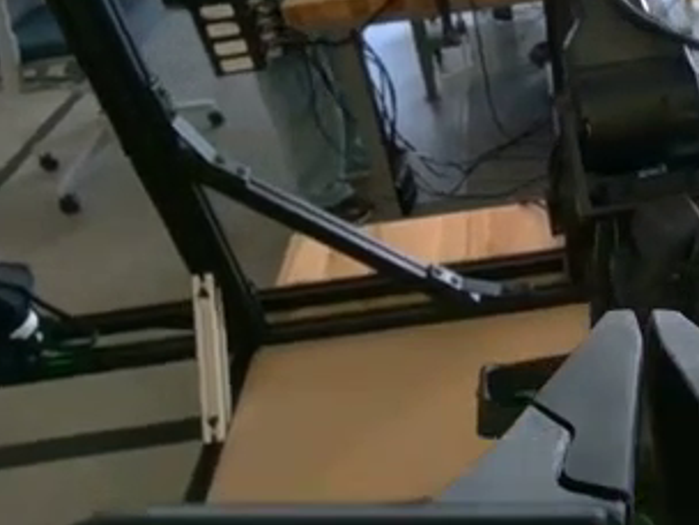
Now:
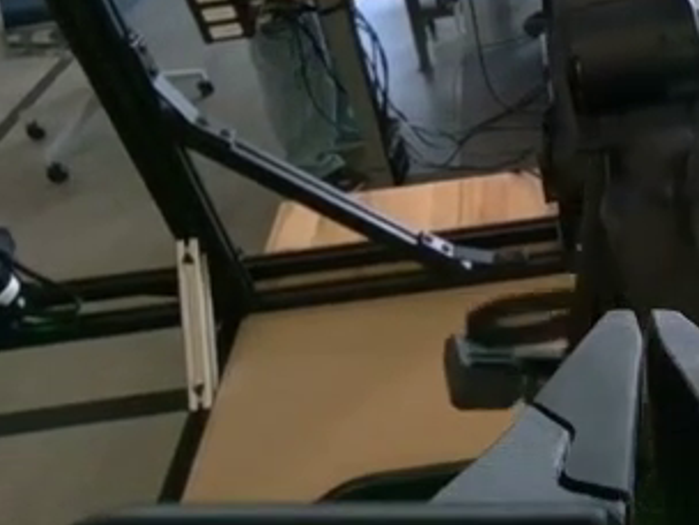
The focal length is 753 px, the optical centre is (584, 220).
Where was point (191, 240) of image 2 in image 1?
[207, 275]
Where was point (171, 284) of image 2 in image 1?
[186, 317]
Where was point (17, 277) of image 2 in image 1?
[35, 312]
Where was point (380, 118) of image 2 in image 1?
[388, 149]
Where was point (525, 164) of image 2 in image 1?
[531, 195]
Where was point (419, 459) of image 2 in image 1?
[430, 490]
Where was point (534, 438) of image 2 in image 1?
on the gripper
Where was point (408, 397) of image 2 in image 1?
[418, 428]
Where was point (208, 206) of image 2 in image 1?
[223, 242]
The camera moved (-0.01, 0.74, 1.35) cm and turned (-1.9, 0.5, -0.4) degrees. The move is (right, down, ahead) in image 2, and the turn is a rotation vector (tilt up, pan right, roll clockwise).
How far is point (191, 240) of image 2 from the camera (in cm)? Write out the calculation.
In image 1: (207, 275)
Lens distortion: small
Without the rotation = (207, 275) rotated by (1.9, -0.5, 0.4) degrees = (199, 247)
Parallax in x = 199 - 191 = 8 px, too small to triangulate
Depth ≈ 68.4 cm
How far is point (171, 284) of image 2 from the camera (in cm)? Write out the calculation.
In image 1: (186, 317)
Lens distortion: small
Without the rotation = (186, 317) rotated by (1.9, -0.5, 0.4) degrees = (178, 289)
Parallax in x = 178 - 171 = 7 px, too small to triangulate
Depth ≈ 77.1 cm
